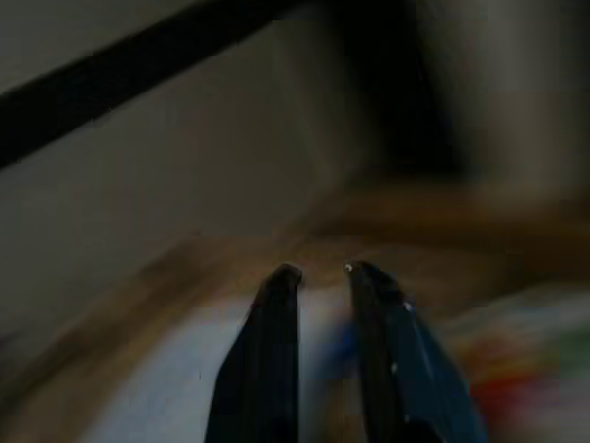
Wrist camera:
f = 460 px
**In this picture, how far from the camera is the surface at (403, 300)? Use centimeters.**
Around 9.1 centimeters

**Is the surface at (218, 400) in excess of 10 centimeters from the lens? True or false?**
False

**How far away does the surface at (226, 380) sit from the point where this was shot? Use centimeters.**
Around 7.8 centimeters

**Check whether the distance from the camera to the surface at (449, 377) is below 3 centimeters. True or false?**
False

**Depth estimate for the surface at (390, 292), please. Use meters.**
Around 0.092 meters

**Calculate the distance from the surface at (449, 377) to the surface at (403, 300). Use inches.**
Around 0.7 inches

